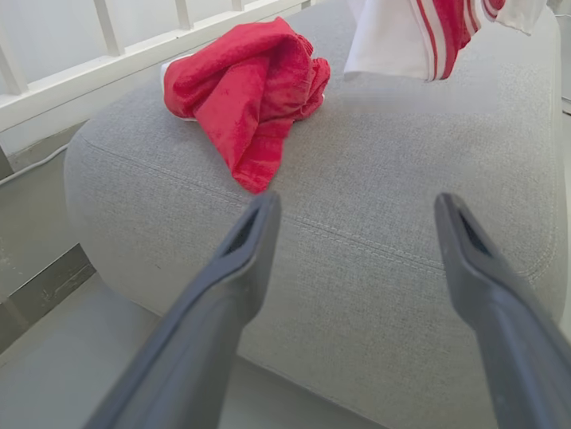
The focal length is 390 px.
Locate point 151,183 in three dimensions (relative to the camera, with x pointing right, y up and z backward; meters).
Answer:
(-0.131, 0.032, -0.405)

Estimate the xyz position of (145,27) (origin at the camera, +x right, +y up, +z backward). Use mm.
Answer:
(-330, 445, -932)

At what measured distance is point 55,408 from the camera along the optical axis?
55.9 cm

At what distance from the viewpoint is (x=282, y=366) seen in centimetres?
44.2

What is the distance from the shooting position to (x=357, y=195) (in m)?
0.334

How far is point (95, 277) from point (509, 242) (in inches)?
26.12

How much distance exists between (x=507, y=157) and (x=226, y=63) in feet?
0.925

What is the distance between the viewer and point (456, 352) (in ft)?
0.995

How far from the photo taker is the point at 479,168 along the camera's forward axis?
33.4cm

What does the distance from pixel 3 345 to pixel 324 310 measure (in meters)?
0.528

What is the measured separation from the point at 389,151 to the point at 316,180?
7.5cm

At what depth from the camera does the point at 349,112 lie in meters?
0.404

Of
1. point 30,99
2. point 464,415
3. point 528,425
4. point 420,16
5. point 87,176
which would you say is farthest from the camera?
point 30,99

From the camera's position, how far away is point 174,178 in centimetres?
39.5

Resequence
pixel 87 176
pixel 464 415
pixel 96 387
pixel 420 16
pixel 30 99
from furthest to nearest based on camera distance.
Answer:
1. pixel 30 99
2. pixel 96 387
3. pixel 87 176
4. pixel 464 415
5. pixel 420 16

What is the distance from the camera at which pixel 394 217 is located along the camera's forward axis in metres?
0.316

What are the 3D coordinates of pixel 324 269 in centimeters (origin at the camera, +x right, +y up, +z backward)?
(3.4, -4.6, -33.1)

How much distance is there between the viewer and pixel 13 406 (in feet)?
1.844

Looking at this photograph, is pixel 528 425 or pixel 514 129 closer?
pixel 528 425

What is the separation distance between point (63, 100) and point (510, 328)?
823 mm

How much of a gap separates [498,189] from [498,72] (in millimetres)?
249

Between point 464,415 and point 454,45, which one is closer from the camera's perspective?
point 454,45

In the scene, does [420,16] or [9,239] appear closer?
[420,16]
